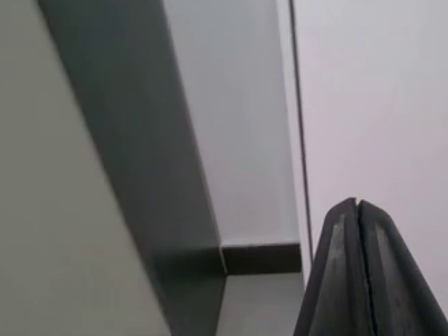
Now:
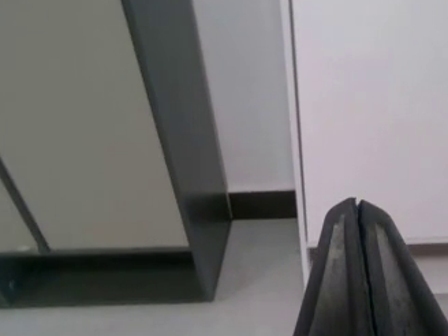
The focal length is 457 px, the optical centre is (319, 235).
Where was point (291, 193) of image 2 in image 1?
[296, 246]
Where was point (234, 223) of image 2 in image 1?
[229, 280]
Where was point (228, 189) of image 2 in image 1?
[221, 242]
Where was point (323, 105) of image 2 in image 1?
[340, 177]
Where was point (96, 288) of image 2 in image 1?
out of view
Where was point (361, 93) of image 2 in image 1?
[391, 161]
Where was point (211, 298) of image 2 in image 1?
out of view
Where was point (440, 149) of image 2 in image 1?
out of view
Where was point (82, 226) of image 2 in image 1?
[37, 317]
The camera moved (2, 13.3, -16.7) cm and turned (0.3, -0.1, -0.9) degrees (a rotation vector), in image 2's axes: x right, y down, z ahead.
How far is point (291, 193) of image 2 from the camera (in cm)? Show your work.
In image 1: (296, 246)
Lens distortion: small
With the camera's turn undone = (296, 246) rotated by (-0.3, 0.1, 0.9) degrees = (297, 248)
Disparity in y = 248 - 193 = 55 px
Pixels from centre = 248 - 235 = 13 px
Depth = (focal length * move down - pixels from centre * move ahead) / disparity = (457 * 13.3 - 13 * (-16.7)) / 55 = (6078.1 - (-217.1)) / 55 = 6295.2 / 55 = 114.5 cm
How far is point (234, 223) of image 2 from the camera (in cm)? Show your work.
In image 1: (229, 280)
Lens distortion: small
With the camera's turn undone = (229, 280) rotated by (-0.3, 0.1, 0.9) degrees = (229, 281)
Disparity in y = 281 - 223 = 58 px
Pixels from centre = 281 - 235 = 46 px
Depth = (focal length * move down - pixels from centre * move ahead) / disparity = (457 * 13.3 - 46 * (-16.7)) / 58 = (6078.1 - (-768.2)) / 58 = 6846.3 / 58 = 118.0 cm
